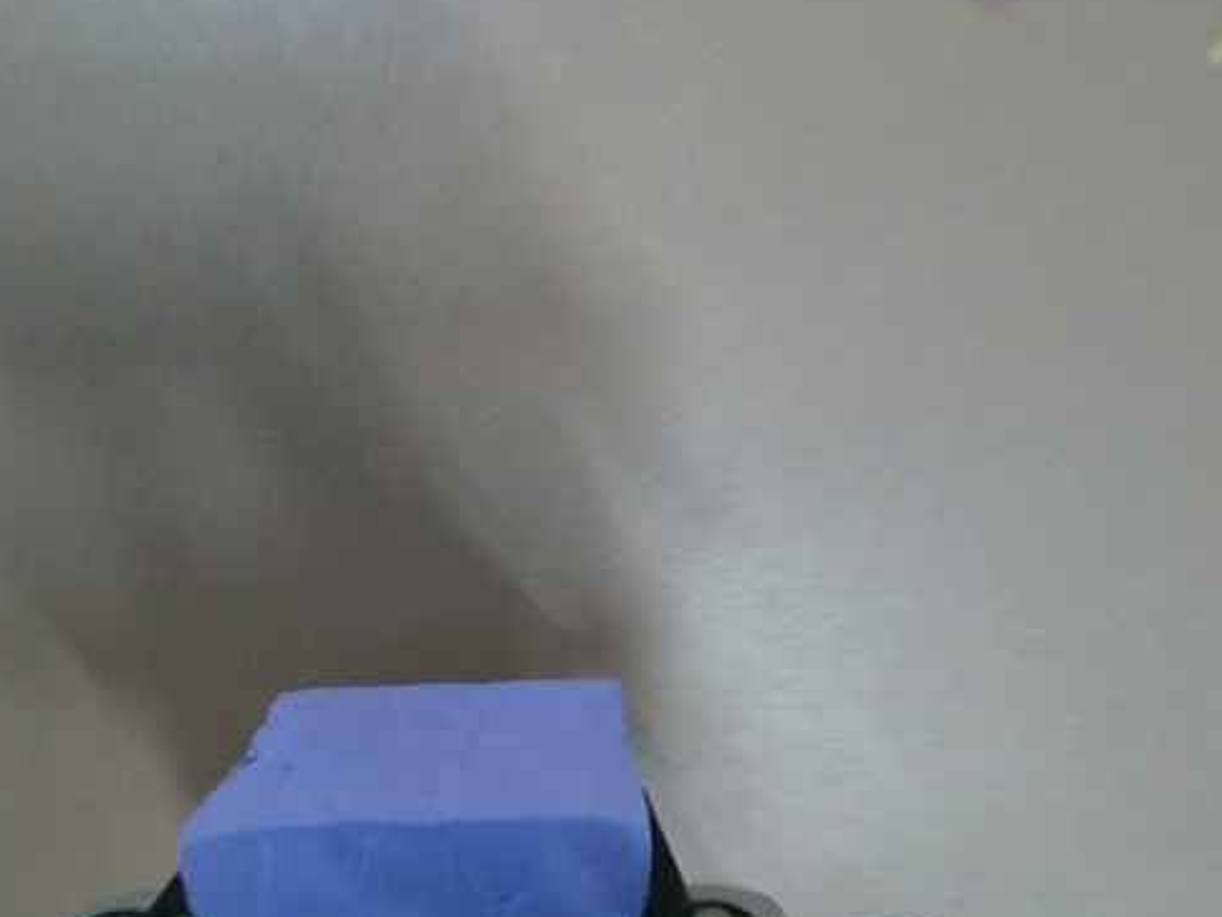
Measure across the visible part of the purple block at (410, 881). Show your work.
True size ~ 5.5 cm
Endpoints: (188, 888), (648, 874)
Size in pixels = sqrt((648 - 188)**2 + (888 - 874)**2) = 460 px
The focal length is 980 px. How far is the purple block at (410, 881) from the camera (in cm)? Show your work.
Distance from the camera = focal length * true size / size in pixels = 980 * 5.5 / 460 = 11.7 cm
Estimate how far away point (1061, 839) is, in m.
0.191
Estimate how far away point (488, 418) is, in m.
0.187
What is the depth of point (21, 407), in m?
0.188
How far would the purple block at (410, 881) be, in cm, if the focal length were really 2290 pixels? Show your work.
Distance from the camera = focal length * true size / size in pixels = 2290 * 5.5 / 460 = 27.4 cm
